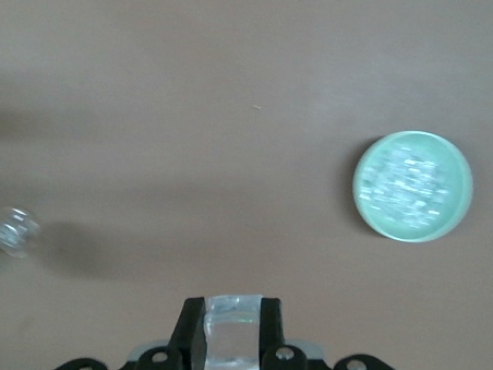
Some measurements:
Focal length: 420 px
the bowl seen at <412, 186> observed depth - 53.7 centimeters
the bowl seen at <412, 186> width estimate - 14.4 centimeters
